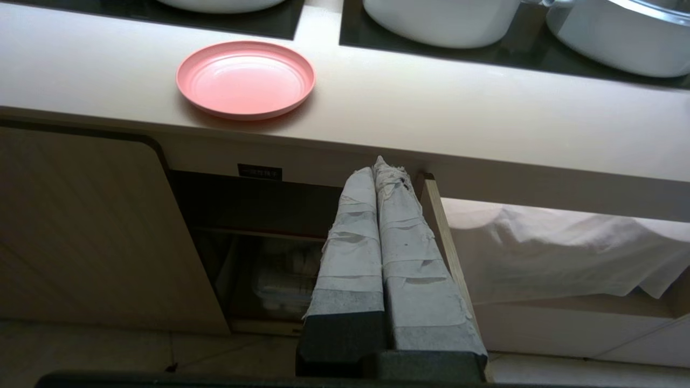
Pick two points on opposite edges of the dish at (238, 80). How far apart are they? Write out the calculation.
Real span: about 19.3 cm
Edge pixels: (175, 80), (315, 80)
Span in the image = 315 - 175 = 140 px
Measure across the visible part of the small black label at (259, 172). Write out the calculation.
Real span: about 6.7 cm
Edge pixels: (238, 170), (282, 175)
Span in the image = sqrt((282 - 238)^2 + (175 - 170)^2) = 44 px
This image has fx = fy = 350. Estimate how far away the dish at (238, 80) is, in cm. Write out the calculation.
Depth = focal length * real span / span in the image = 350 * 19.3 / 140 = 48.2 cm
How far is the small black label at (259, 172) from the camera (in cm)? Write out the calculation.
Depth = focal length * real span / span in the image = 350 * 6.7 / 44 = 53.3 cm
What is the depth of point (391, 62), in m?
0.60
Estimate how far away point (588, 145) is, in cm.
52.4
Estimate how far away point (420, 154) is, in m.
0.47
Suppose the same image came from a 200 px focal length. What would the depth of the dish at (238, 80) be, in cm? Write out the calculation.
Depth = focal length * real span / span in the image = 200 * 19.3 / 140 = 27.6 cm
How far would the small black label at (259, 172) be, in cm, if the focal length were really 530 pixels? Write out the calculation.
Depth = focal length * real span / span in the image = 530 * 6.7 / 44 = 80.7 cm
